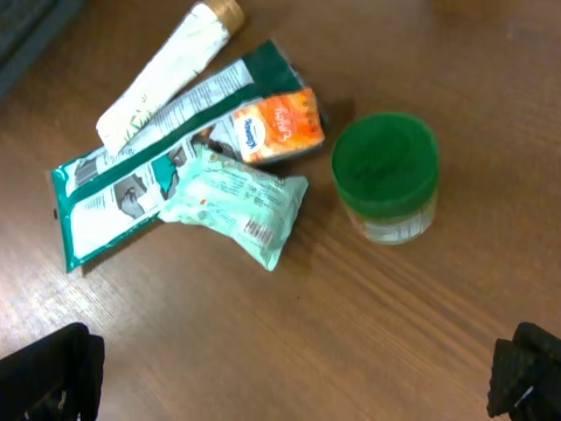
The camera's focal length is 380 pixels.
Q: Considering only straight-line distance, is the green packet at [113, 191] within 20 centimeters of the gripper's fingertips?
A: no
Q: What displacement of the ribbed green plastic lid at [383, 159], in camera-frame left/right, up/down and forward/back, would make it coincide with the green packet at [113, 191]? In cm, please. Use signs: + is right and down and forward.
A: (-24, 1, 16)
